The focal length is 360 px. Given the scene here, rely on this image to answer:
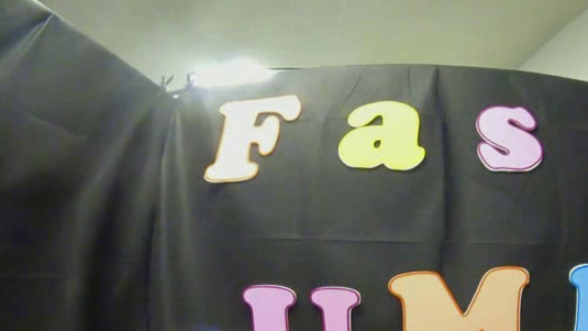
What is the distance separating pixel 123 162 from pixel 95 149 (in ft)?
0.388

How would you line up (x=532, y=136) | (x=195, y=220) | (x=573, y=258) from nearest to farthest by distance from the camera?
(x=573, y=258), (x=532, y=136), (x=195, y=220)

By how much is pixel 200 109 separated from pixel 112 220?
0.478 m

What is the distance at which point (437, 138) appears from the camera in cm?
84.0

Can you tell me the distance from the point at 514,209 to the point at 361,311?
1.540 feet

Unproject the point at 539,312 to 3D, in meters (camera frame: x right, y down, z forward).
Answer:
(0.560, 0.362, 0.593)

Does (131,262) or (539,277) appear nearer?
(539,277)

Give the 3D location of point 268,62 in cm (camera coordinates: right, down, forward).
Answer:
(-21.7, -86.0, 247.5)

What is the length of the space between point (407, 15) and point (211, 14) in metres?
1.217

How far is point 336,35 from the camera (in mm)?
2198

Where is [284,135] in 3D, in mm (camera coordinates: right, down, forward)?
(-30, -95, 981)

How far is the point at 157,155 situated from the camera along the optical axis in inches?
45.36

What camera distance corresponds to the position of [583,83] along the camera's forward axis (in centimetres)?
76.8

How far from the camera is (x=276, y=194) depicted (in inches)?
36.28

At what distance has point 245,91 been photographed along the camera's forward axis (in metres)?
1.109

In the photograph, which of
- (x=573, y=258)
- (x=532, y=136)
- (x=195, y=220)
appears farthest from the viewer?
(x=195, y=220)

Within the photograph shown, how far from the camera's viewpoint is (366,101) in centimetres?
94.8

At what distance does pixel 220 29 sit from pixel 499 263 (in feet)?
7.431

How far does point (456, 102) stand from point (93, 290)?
1.152 metres

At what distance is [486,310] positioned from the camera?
0.639m

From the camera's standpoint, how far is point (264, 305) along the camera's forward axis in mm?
815

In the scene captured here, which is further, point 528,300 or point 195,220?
point 195,220
